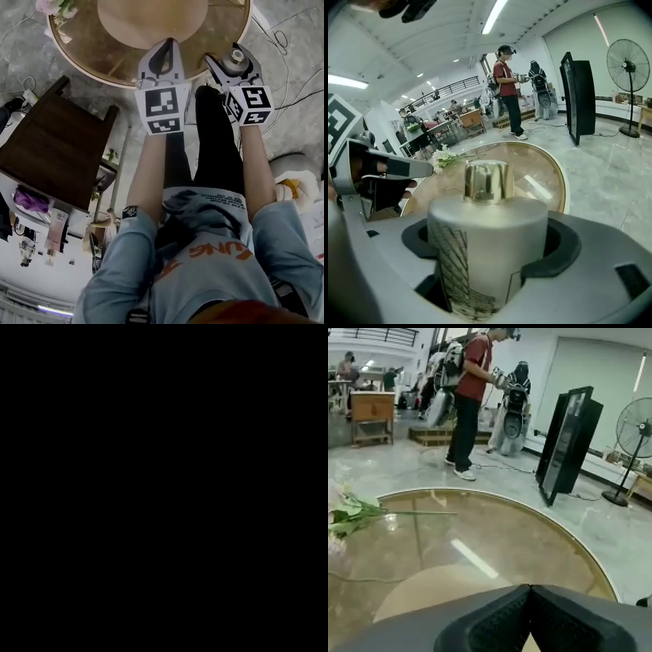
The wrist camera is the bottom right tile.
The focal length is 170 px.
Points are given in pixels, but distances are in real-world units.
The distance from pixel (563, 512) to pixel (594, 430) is 0.90 metres.
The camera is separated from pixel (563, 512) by 1.35 metres.
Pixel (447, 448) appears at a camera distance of 2.63 metres.
